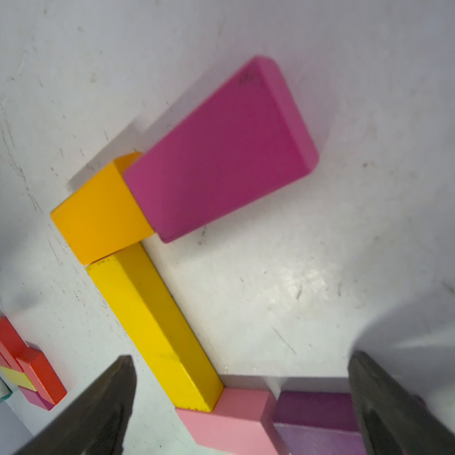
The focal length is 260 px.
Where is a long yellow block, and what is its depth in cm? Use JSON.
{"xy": [126, 278], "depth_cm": 11.6}
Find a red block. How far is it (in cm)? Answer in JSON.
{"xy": [0, 330], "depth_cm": 27.4}
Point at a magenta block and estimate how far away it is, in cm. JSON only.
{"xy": [240, 149], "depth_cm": 6.7}
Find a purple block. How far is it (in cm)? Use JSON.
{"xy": [316, 424], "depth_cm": 10.2}
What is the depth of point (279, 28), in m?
0.066
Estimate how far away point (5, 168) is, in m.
0.154
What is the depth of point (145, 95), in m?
0.091
